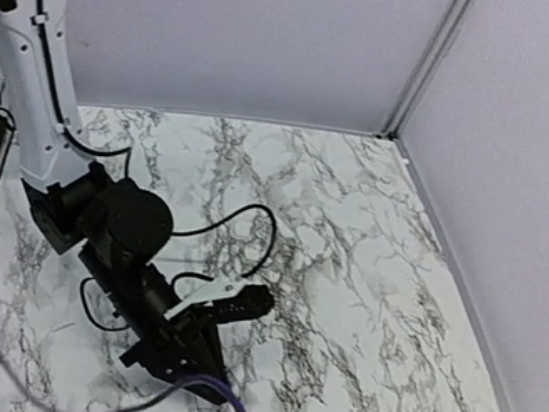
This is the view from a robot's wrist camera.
estimated depth of the spot at (505, 293) ... 0.66 m
farther object (the spot at (361, 244) | the spot at (270, 375)) ... the spot at (361, 244)
the spot at (538, 322) camera depth ... 0.59 m
distance from the spot at (156, 10) to the spot at (505, 293) ... 0.71 m
Euclidean distance the spot at (35, 174) to the spot at (270, 375) ... 0.34 m
the spot at (35, 174) observed depth ... 0.39 m
the spot at (257, 232) distance from lens ... 0.68 m
the spot at (156, 10) camera range ... 0.72 m
